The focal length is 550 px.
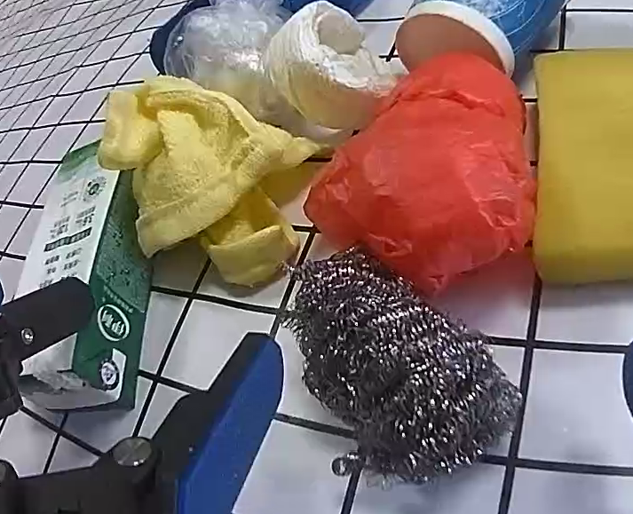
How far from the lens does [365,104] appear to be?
0.704ft

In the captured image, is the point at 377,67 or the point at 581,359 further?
the point at 377,67

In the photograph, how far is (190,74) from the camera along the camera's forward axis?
10.25 inches

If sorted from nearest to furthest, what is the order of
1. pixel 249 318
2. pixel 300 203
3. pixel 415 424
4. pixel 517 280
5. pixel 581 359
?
pixel 415 424
pixel 581 359
pixel 517 280
pixel 249 318
pixel 300 203

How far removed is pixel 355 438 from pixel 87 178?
0.555ft

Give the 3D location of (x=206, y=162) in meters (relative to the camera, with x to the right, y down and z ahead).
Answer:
(-0.043, -0.035, 0.205)

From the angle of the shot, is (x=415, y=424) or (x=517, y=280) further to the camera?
(x=517, y=280)

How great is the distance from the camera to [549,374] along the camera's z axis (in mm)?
148

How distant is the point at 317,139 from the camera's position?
24.6 centimetres

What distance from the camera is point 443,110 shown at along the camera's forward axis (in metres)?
0.160

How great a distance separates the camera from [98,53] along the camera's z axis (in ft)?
1.472

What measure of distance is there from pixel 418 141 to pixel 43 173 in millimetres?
304

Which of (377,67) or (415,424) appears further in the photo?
(377,67)

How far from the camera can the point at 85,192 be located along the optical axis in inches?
9.25

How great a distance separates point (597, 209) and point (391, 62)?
157 mm

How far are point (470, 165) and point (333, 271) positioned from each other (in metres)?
0.050

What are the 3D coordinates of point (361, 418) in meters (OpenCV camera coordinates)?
(0.010, 0.041, 0.134)

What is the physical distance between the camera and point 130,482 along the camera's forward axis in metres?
0.079

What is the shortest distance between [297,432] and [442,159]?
98 millimetres

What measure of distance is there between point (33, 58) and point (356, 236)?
0.560 m

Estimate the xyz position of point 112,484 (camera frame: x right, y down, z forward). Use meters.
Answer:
(-0.035, 0.037, 0.079)

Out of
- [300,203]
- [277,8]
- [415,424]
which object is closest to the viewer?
[415,424]

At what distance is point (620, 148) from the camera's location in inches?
6.09
